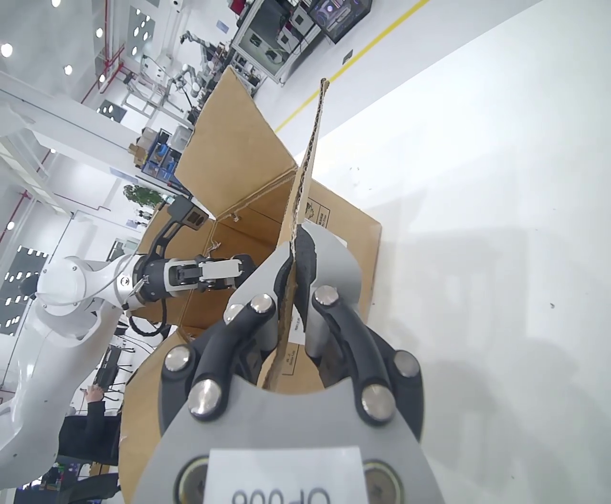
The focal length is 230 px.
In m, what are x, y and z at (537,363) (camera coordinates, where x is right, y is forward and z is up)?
(0.186, 0.160, -0.097)

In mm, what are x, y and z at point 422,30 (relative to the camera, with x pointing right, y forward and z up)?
(780, 1341, 1327)

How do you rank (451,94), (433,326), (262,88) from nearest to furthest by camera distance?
(433,326) < (451,94) < (262,88)

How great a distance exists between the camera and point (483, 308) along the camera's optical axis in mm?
203

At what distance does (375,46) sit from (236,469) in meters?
2.367

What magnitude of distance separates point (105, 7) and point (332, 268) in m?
8.701

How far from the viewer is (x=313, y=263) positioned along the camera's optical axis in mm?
96

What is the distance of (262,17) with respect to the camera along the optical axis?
2.738 meters

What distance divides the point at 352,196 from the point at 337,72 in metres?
2.236

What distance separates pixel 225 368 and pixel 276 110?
3.595 metres

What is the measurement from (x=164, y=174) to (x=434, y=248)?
21.558 feet

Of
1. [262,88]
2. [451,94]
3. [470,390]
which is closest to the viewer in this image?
[470,390]

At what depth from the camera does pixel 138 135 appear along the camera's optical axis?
550.0 centimetres

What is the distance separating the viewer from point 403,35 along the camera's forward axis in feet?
4.864

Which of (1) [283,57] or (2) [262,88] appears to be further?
(2) [262,88]

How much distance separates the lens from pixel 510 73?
24.9 centimetres

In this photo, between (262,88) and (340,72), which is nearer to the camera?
(340,72)

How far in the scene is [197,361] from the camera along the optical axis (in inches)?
2.69

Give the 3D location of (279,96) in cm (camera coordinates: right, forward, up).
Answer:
(-30.3, 325.7, 208.7)

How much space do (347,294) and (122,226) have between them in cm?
852.3

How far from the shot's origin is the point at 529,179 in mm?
206

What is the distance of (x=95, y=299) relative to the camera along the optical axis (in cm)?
28.7

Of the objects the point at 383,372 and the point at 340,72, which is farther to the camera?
the point at 340,72
